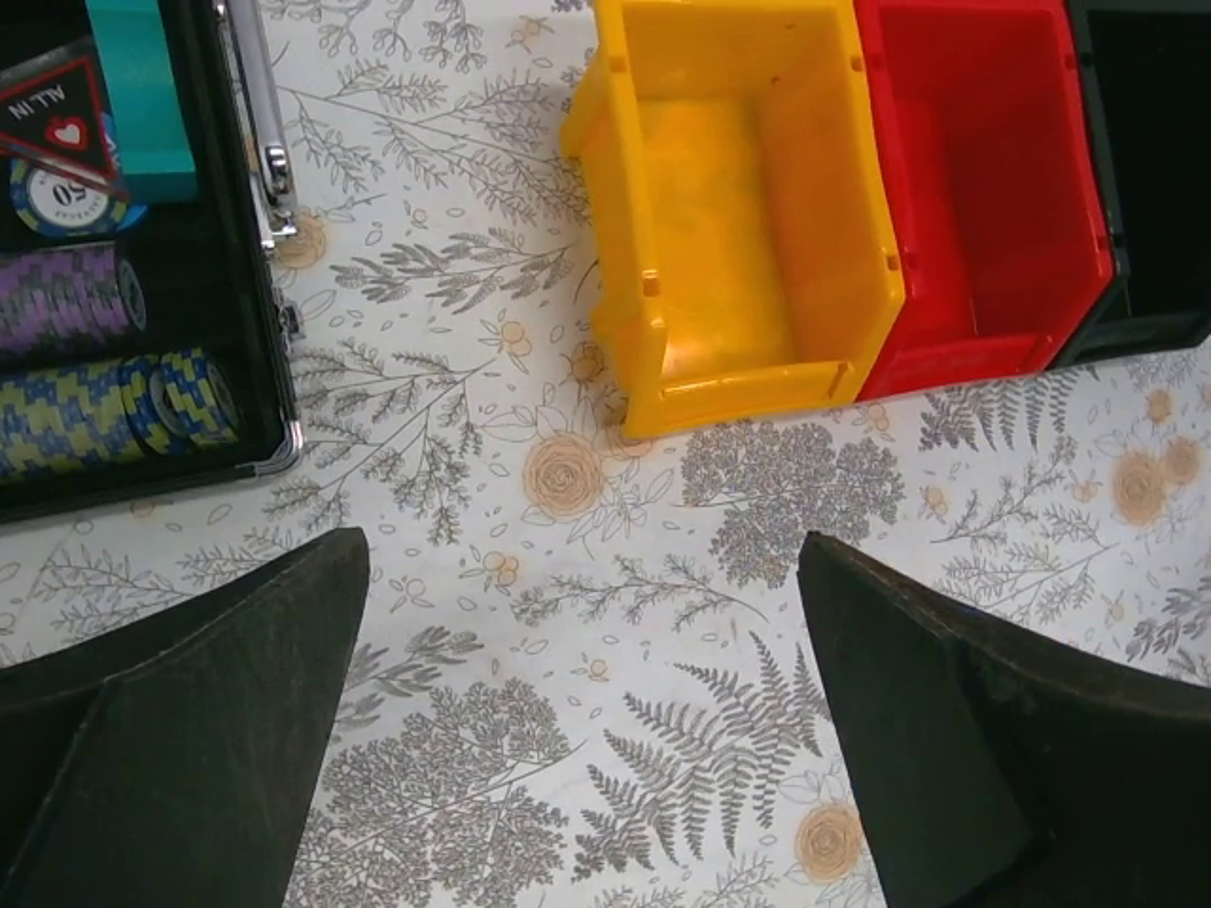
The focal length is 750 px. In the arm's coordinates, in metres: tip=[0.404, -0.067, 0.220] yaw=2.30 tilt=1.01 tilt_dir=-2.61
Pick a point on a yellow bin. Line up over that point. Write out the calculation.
Yellow bin: pixel (721, 133)
Spot straight below the gripper: (459, 540)
Error right in the image ~ 0.128 m
Error up in the image ~ 0.210 m
Image right, in the arm's axes = (cos(yaw), sin(yaw)) = (cos(2.30), sin(2.30)) = (-0.666, 0.746)
Image up, in the arm's axes = (-sin(yaw), cos(yaw)) = (-0.746, -0.666)
Move = error right * image right + error up * image up = 0.128 * (-0.666, 0.746) + 0.210 * (-0.746, -0.666) = (-0.242, -0.044) m
Goal = tip + move = (0.404, -0.067) + (-0.242, -0.044) = (0.162, -0.111) m
Length of the move = sqrt((-0.242)**2 + (-0.044)**2) = 0.246 m
Lined up before moving (within 0.02 m)? 0.246 >= 0.02, so no
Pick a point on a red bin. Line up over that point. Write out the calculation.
Red bin: pixel (990, 184)
Spot straight below the gripper: (459, 540)
Error right in the image ~ 0.277 m
Error up in the image ~ 0.194 m
Image right, in the arm's axes = (cos(yaw), sin(yaw)) = (cos(2.30), sin(2.30)) = (-0.666, 0.746)
Image up, in the arm's axes = (-sin(yaw), cos(yaw)) = (-0.746, -0.666)
Move = error right * image right + error up * image up = 0.277 * (-0.666, 0.746) + 0.194 * (-0.746, -0.666) = (-0.329, 0.077) m
Goal = tip + move = (0.404, -0.067) + (-0.329, 0.077) = (0.075, 0.010) m
Length of the move = sqrt((-0.329)**2 + 0.077**2) = 0.338 m
Lined up before moving (within 0.02 m)? 0.338 >= 0.02, so no
